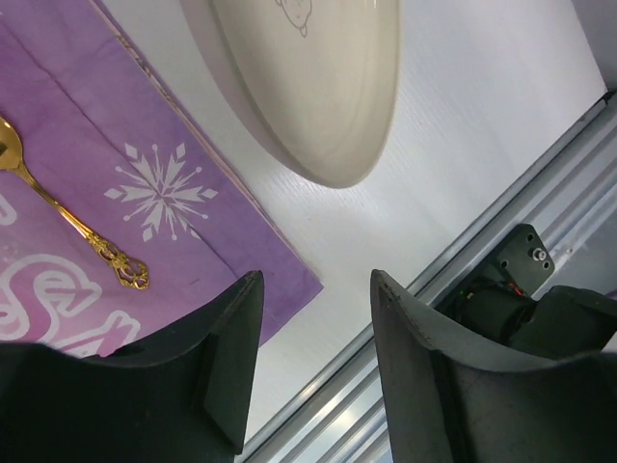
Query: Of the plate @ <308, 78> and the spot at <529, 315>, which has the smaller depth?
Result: the plate @ <308, 78>
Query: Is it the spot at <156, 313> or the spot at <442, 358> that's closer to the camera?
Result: the spot at <442, 358>
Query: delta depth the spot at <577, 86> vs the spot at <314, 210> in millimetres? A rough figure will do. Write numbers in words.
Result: sixty-nine millimetres
